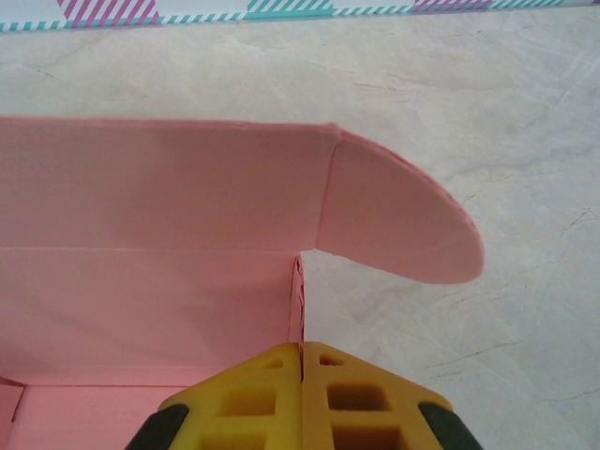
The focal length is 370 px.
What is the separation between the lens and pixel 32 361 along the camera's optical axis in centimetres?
17.0

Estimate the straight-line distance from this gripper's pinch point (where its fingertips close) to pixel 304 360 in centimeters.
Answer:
1.5

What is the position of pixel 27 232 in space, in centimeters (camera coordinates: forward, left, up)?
(10.5, 7.7, -0.2)

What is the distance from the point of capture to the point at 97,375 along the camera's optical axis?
0.182 metres

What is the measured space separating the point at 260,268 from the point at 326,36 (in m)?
0.298

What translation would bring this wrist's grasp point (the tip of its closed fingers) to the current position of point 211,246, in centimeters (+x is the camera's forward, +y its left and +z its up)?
(1.5, 2.6, 2.9)

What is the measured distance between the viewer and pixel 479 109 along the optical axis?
0.999 feet

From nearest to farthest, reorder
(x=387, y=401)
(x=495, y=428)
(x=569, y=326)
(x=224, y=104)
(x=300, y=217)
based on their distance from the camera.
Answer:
(x=387, y=401)
(x=300, y=217)
(x=495, y=428)
(x=569, y=326)
(x=224, y=104)

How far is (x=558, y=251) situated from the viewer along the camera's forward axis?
0.245m

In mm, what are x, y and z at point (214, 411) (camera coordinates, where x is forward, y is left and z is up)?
(63, 14, -32)

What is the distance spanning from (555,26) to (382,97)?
0.695 feet

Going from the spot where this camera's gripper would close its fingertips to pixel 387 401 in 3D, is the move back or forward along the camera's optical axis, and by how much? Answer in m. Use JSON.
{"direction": "back", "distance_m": 0.029}

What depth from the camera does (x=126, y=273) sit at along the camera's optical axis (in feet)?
0.393

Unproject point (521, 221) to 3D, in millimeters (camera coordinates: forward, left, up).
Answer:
(255, -158, 3)

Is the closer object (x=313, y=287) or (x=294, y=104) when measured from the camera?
(x=313, y=287)

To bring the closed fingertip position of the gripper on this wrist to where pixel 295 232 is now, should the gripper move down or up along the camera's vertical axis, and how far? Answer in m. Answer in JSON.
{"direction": "up", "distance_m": 0.033}

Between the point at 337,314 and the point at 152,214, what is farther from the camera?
the point at 337,314

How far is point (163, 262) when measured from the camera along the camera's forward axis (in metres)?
0.114

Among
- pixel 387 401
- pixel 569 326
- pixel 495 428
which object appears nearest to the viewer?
pixel 387 401

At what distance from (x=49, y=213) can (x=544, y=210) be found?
29.3cm

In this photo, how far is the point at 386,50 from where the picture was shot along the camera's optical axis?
0.335 m

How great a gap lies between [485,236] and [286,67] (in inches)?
8.30

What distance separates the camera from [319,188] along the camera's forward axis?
0.092 meters

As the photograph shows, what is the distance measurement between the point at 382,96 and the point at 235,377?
0.936ft

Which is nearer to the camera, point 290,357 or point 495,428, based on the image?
point 290,357

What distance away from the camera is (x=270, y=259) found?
11.2 centimetres

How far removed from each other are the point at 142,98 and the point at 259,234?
247mm
